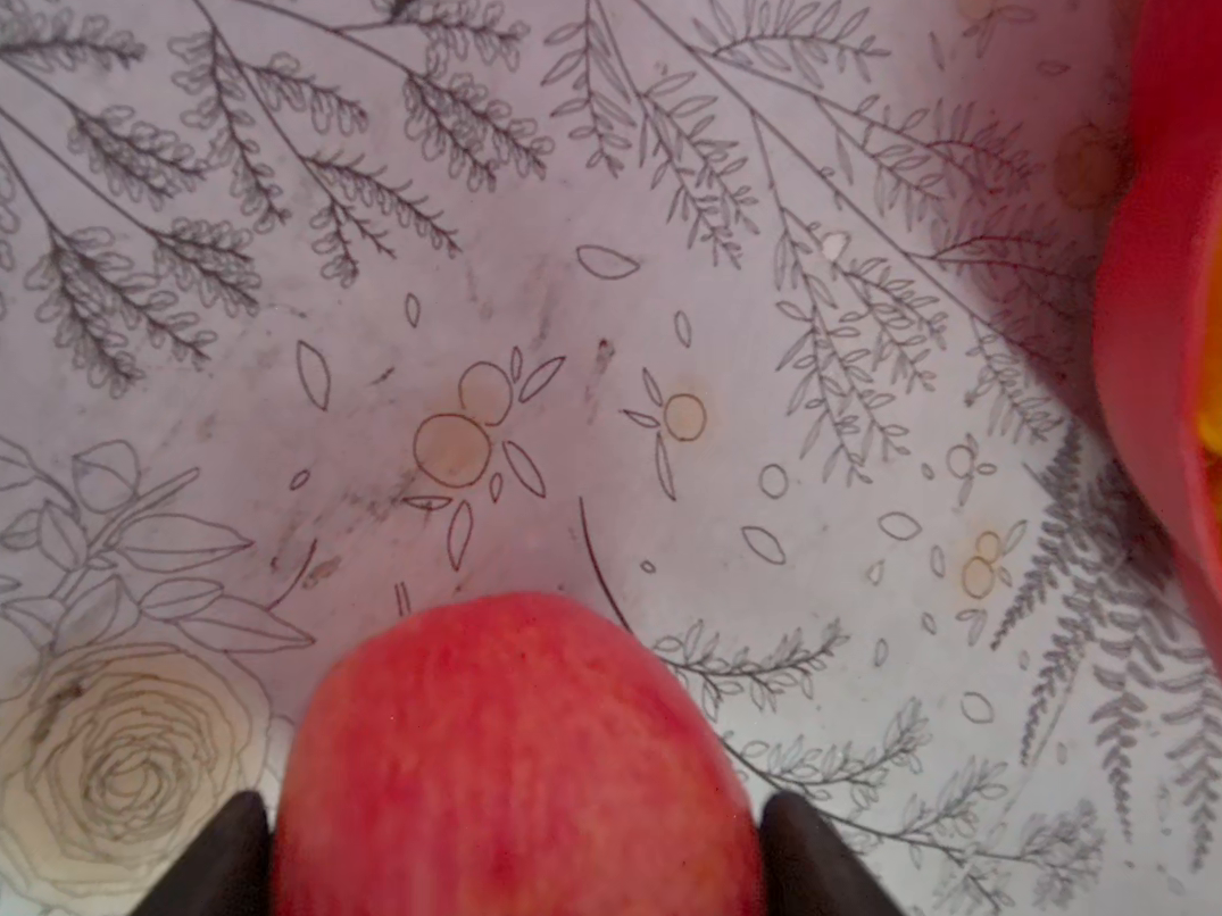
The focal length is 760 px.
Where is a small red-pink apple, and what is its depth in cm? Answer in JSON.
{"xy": [516, 881], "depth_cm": 7.1}
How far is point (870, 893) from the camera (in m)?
0.076
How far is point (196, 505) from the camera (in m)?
0.112
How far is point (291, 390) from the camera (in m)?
0.115
